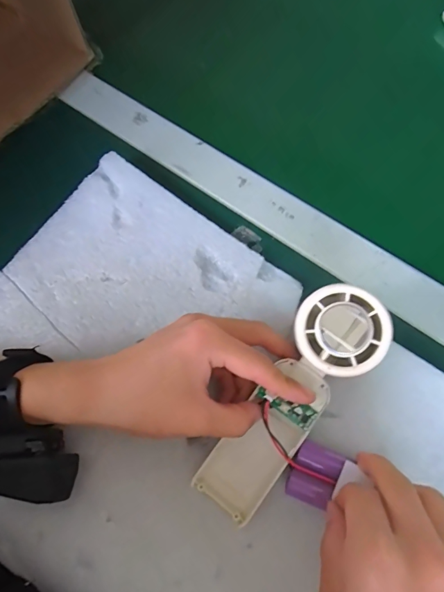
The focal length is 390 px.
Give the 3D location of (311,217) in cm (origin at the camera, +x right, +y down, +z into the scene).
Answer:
(7.6, -6.7, 33.0)

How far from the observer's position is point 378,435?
0.862 ft

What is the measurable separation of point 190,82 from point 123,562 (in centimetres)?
65.5

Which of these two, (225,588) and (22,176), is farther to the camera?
(22,176)

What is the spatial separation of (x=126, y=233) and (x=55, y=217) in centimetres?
6.6

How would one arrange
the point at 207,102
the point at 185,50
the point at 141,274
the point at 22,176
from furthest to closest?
the point at 207,102 > the point at 185,50 > the point at 22,176 > the point at 141,274

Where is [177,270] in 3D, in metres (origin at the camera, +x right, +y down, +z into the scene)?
(-0.036, -0.021, 0.314)

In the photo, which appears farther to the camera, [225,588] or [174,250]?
[174,250]

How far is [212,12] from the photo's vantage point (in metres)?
0.564

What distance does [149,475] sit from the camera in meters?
0.265

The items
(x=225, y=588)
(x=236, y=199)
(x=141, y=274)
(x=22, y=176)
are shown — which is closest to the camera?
(x=225, y=588)

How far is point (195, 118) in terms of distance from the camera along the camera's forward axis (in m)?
0.720

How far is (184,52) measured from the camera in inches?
23.84

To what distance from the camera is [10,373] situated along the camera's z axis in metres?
0.239

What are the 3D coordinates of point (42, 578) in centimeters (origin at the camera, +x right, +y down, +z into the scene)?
(-11.4, 18.0, 24.9)

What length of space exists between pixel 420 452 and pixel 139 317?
0.720 feet

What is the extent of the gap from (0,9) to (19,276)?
0.970 ft

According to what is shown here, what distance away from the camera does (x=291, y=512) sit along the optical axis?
255mm

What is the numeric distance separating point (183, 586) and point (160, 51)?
25.36 inches

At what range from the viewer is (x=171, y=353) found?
0.740ft

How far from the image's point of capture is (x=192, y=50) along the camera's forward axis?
1.991ft

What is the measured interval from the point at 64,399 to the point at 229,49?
0.614m

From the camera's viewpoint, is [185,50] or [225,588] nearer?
[225,588]
